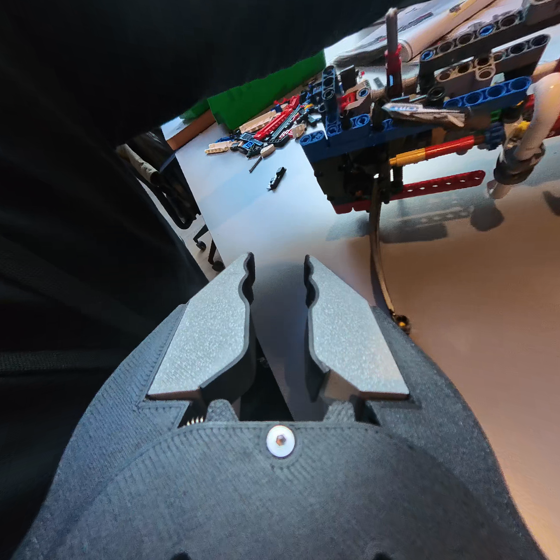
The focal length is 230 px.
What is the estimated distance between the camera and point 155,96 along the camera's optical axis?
0.20 m

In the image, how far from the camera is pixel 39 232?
0.14 metres

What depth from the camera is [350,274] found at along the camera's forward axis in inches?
7.35

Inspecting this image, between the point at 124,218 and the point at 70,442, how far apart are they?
0.17 meters

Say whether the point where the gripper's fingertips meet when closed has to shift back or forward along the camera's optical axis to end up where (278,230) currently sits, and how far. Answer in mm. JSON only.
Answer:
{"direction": "forward", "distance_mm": 110}

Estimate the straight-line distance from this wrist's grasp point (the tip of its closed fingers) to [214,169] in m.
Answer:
0.41

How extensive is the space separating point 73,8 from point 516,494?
34.7 centimetres

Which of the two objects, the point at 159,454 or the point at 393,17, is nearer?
the point at 159,454

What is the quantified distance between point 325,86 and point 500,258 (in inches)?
5.82

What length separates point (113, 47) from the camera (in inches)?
6.69

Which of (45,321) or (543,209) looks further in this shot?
(543,209)

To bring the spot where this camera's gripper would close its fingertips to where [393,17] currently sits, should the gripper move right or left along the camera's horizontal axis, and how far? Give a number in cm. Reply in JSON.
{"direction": "right", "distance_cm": 5.1}

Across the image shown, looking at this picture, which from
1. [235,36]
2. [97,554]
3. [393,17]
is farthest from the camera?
[235,36]

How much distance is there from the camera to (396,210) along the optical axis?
0.20 metres

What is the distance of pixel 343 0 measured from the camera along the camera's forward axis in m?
0.19

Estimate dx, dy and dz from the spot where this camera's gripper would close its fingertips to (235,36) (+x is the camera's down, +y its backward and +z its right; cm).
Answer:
(-18.4, -3.8, -3.6)

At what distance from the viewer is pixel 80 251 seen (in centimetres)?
15.2

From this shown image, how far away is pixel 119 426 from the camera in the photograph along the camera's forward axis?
0.06 m

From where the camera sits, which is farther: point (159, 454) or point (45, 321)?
point (45, 321)

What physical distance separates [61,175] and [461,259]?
0.27 metres

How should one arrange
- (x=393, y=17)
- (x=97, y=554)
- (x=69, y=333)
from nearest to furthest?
(x=97, y=554) → (x=393, y=17) → (x=69, y=333)

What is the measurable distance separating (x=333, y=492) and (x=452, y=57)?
19.5 centimetres

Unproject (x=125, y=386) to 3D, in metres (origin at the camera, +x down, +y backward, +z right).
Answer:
(0.029, -0.064, -0.042)

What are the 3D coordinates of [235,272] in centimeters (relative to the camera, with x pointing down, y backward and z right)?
(-0.4, -11.5, -2.2)

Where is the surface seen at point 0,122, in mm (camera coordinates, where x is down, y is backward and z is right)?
(-86, -129, -153)

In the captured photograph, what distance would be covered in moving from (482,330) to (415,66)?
1.364ft

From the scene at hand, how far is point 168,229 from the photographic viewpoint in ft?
0.77
